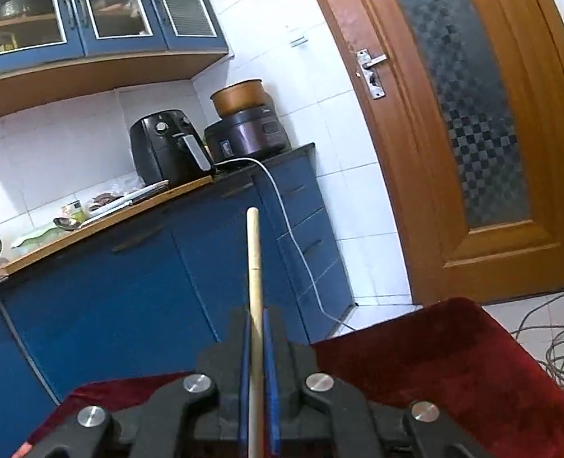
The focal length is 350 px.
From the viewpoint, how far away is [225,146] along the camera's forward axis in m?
1.321

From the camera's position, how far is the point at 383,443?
0.212ft

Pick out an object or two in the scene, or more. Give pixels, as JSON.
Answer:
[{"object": "pale wooden chopstick", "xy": [254, 288]}]

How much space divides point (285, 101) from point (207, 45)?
43.0 centimetres

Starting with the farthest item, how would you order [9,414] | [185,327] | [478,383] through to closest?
[185,327] → [9,414] → [478,383]

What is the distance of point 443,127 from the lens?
1.055 m

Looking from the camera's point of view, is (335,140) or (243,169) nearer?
(243,169)

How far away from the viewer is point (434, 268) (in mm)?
1249

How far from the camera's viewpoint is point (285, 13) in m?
1.235

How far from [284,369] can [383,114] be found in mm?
1188

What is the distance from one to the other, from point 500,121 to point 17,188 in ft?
5.531

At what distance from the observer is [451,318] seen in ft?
1.093

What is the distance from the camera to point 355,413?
69 mm

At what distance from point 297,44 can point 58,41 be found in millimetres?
920

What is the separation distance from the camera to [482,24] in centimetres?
85.7

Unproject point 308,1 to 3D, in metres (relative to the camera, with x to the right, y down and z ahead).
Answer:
(0.125, -0.915, 1.169)

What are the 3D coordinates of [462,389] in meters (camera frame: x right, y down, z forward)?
(0.153, 0.132, 0.235)

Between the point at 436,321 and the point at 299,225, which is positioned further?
the point at 299,225
